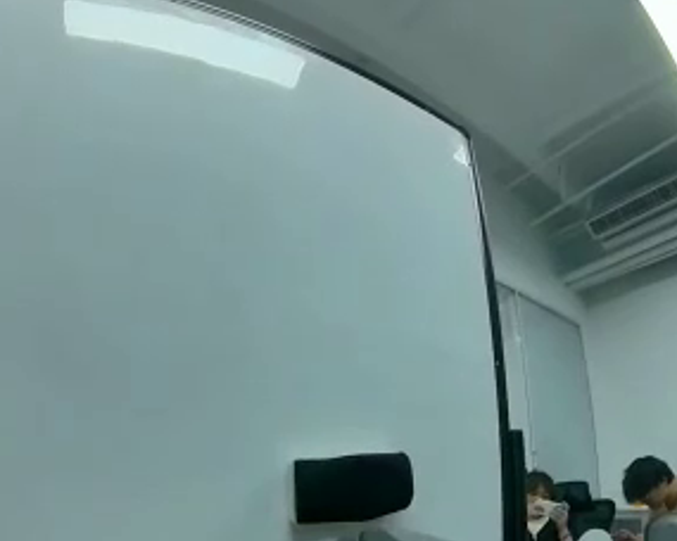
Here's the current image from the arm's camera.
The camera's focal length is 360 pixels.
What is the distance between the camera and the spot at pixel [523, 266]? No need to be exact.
285cm
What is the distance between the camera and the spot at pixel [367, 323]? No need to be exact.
37cm
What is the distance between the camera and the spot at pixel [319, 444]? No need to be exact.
29cm
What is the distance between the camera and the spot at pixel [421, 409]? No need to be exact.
35cm
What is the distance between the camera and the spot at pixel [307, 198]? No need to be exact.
41cm
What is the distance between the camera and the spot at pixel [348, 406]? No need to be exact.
32cm
